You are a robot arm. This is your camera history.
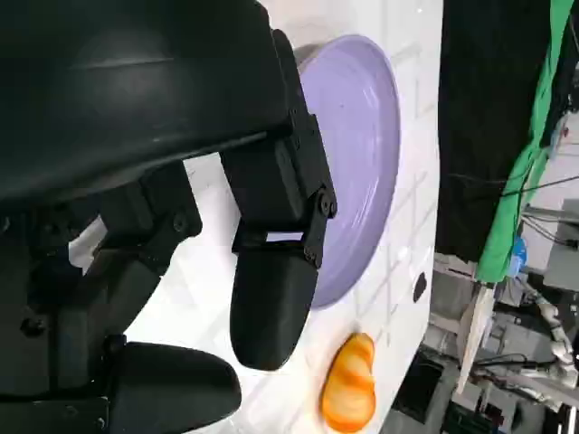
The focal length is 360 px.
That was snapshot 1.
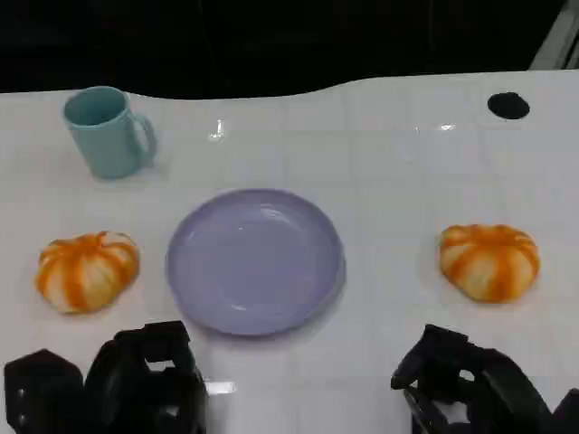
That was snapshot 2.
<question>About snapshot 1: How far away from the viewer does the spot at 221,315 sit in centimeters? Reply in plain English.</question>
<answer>The spot at 221,315 has a depth from the camera of 23.8 centimetres.</answer>
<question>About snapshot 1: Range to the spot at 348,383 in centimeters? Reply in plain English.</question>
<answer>The camera is separated from the spot at 348,383 by 40.1 centimetres.</answer>
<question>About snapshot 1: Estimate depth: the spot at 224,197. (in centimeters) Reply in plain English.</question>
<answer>The image puts the spot at 224,197 at a depth of 21.4 centimetres.</answer>
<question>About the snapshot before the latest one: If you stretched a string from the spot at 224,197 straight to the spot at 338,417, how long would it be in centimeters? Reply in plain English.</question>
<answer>distance from the spot at 224,197 to the spot at 338,417 is roughly 31.6 centimetres</answer>
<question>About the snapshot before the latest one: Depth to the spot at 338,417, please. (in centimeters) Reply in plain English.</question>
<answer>The spot at 338,417 appears at a camera distance of 40.0 centimetres.</answer>
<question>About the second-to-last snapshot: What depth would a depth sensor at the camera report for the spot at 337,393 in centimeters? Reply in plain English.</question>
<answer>The spot at 337,393 lies at roughly 40.0 centimetres from the camera.</answer>
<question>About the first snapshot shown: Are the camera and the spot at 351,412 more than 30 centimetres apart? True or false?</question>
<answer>True</answer>
